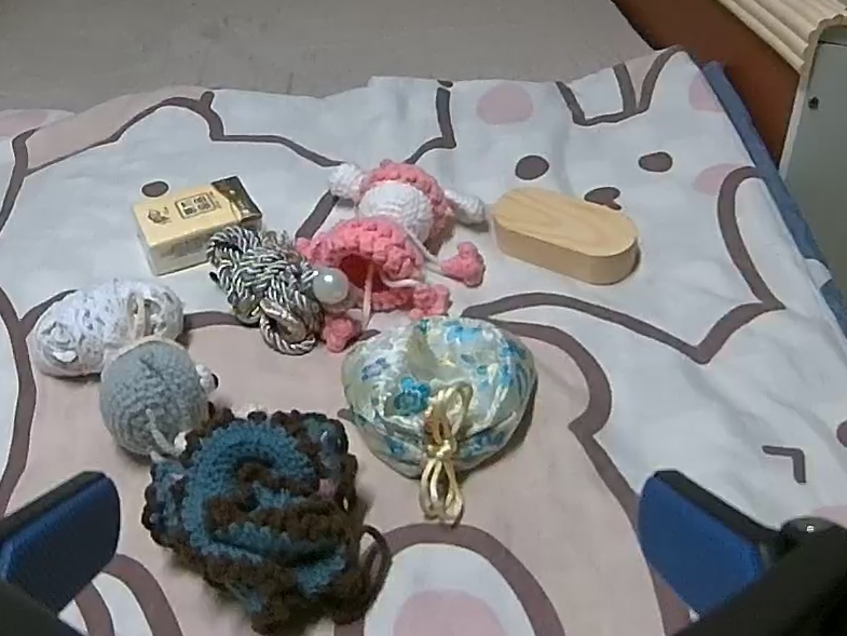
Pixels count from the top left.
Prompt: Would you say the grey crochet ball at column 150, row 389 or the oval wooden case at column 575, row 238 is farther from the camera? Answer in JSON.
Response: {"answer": "oval wooden case"}

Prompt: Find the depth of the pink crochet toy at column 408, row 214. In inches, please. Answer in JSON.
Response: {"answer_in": 17.9}

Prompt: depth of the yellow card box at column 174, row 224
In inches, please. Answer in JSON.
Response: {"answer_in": 18.5}

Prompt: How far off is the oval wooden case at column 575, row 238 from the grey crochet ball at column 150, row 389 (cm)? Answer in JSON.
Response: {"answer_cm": 25.1}

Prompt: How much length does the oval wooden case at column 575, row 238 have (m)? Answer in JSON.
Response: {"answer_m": 0.091}

